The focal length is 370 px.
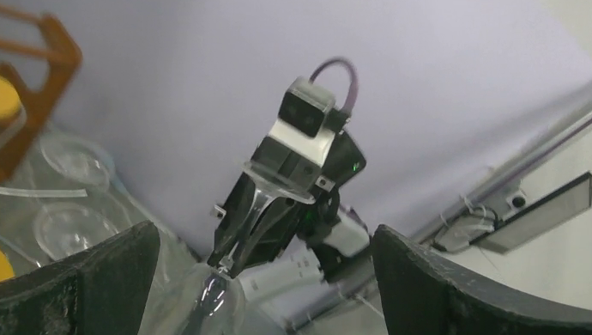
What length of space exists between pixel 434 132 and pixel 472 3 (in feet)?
0.793

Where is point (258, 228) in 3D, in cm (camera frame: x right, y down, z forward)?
(-2.9, 4.7, 28.3)

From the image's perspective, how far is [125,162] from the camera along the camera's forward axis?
891mm

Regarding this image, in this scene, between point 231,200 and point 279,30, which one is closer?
point 231,200

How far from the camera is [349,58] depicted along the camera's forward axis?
747 millimetres

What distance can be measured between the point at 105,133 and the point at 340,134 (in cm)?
70.2

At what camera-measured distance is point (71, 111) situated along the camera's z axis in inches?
34.45

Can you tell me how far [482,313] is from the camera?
0.068 m

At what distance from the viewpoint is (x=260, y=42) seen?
0.764m

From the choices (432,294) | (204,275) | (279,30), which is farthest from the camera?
(279,30)

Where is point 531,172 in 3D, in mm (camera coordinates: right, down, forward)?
(456, 10, 732)

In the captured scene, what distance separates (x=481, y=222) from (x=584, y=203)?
0.199 meters

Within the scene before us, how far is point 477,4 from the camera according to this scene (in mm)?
692

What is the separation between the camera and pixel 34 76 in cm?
63.6

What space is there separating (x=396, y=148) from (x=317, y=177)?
0.502m

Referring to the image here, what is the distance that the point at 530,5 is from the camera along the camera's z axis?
681 millimetres

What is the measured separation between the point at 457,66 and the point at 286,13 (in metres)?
0.345

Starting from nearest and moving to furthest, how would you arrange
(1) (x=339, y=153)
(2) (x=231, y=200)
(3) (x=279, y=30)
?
(2) (x=231, y=200), (1) (x=339, y=153), (3) (x=279, y=30)

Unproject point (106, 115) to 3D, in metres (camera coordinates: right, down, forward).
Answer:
(-0.451, -0.124, 0.864)

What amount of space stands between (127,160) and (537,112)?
89.3cm

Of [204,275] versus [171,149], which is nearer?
[204,275]

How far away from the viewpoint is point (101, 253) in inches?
3.94
